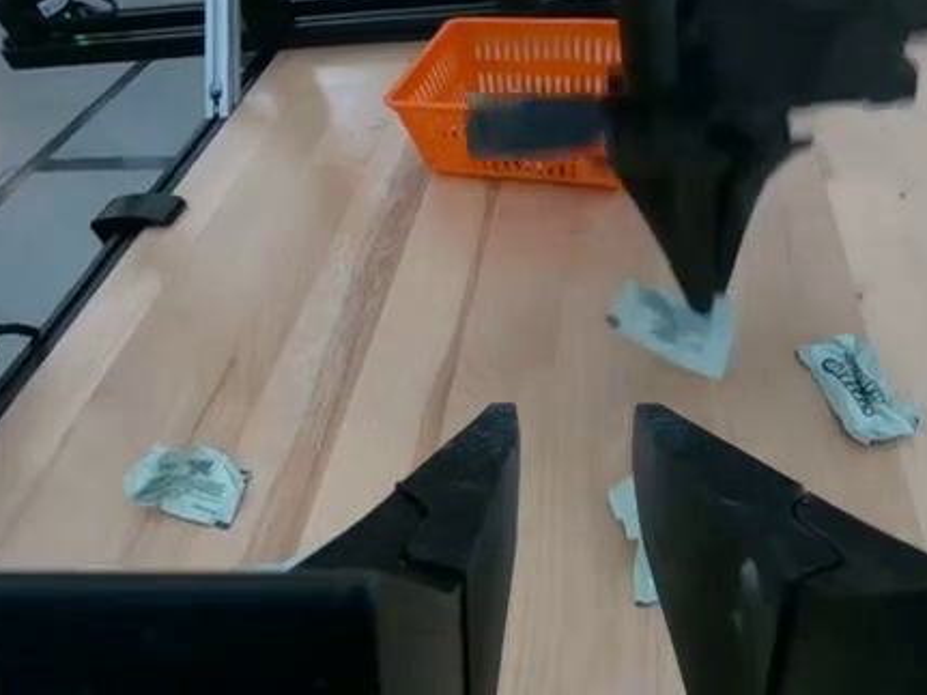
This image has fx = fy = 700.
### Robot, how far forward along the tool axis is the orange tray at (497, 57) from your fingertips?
40.9 centimetres

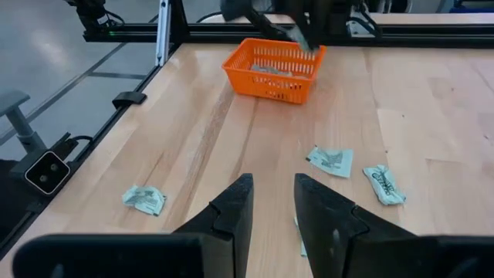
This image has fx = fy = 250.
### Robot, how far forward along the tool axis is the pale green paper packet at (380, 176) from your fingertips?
17.2 centimetres

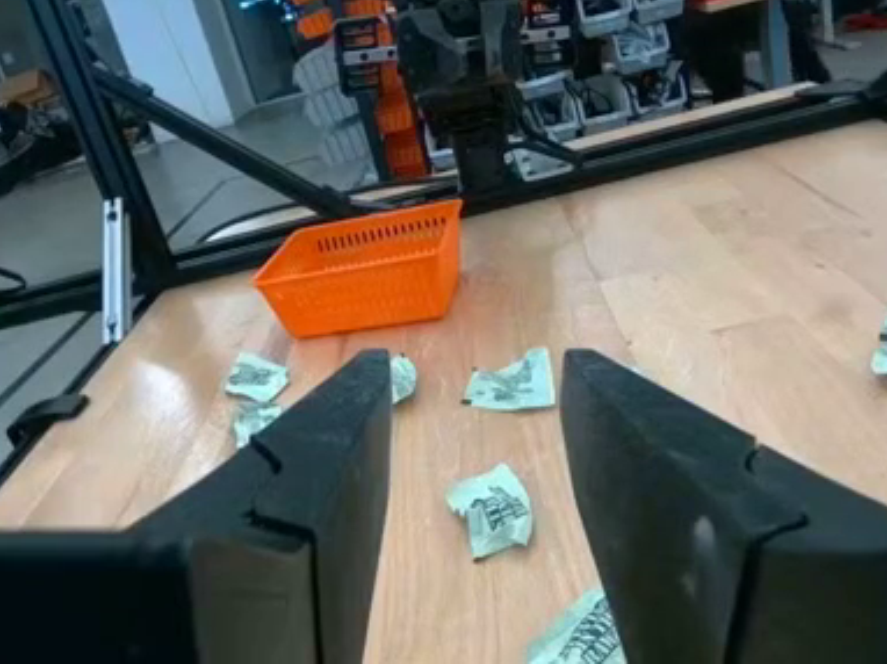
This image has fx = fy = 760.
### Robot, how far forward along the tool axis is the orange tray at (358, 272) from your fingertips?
40.5 centimetres

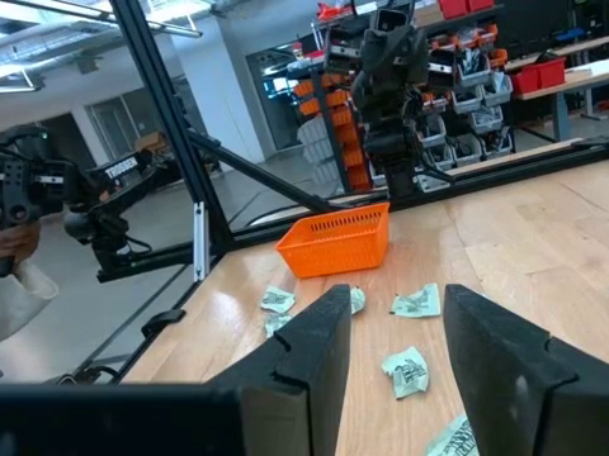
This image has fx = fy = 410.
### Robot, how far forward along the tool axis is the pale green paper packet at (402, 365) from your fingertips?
19.6 centimetres

